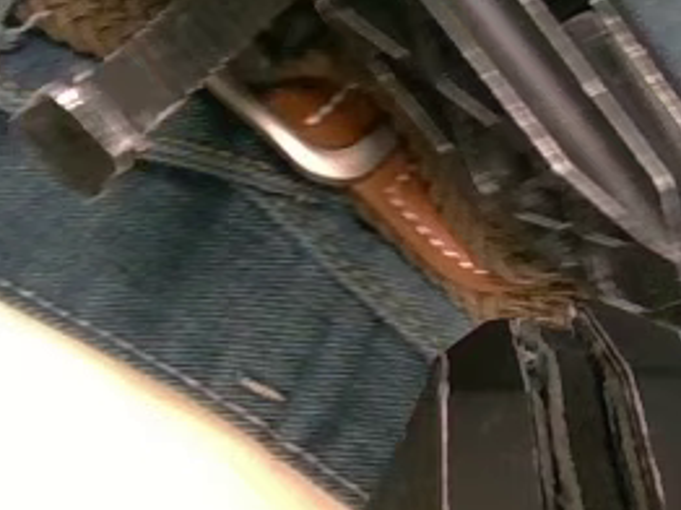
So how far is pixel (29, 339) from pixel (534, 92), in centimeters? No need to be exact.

Around 13 centimeters.

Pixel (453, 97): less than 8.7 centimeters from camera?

No.

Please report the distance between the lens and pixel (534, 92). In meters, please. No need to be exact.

Around 0.13 meters.

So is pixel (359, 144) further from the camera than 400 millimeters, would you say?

No.

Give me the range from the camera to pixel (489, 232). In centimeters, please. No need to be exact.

Around 15 centimeters.

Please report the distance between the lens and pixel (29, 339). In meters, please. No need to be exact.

Around 0.22 meters.

